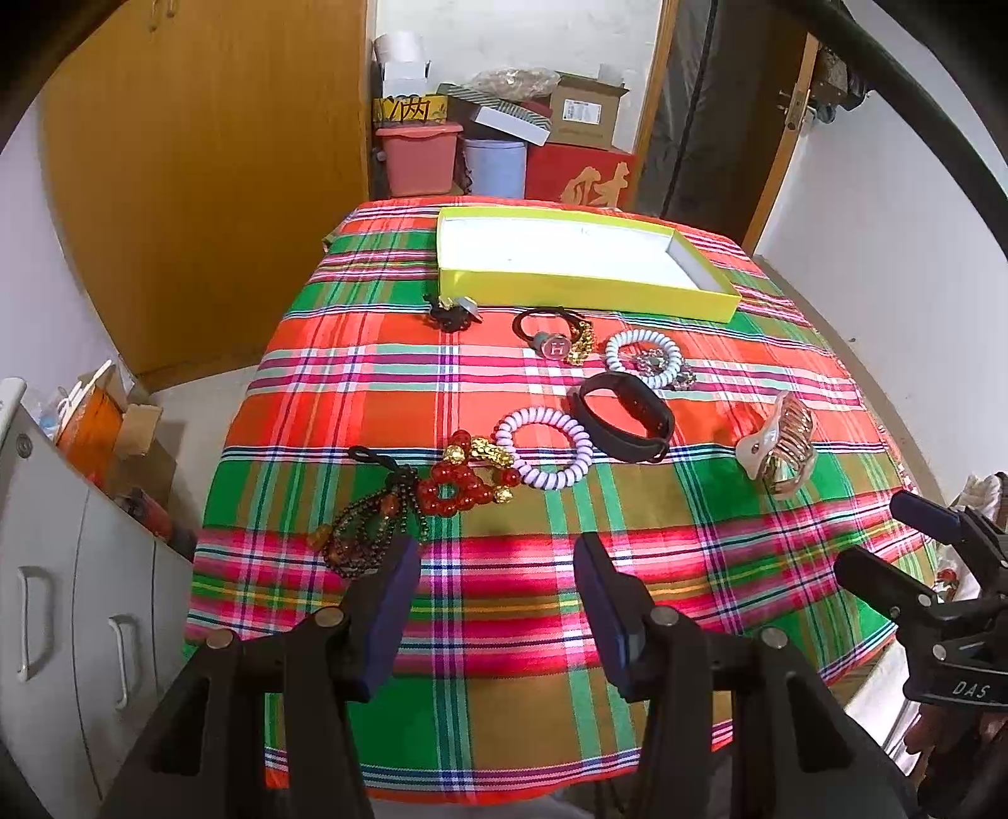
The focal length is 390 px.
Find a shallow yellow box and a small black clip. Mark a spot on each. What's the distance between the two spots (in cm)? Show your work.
Shallow yellow box: pixel (586, 287), depth ≈ 28.2 cm
Small black clip: pixel (451, 312), depth ≈ 25.8 cm
Difference across the image ≈ 10.7 cm
Depth difference = 28.2 - 25.8 = 2.4 cm
Straight-line distance = √(difference across the image² + depth difference²) = √(10.7² + 2.4²) = 11.0 cm
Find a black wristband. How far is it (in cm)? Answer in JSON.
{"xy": [624, 416], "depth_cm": 23.5}
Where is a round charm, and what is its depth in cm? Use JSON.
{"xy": [554, 348], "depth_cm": 25.5}
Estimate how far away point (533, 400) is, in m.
0.237
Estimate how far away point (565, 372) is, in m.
0.256
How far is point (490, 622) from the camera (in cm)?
15.7
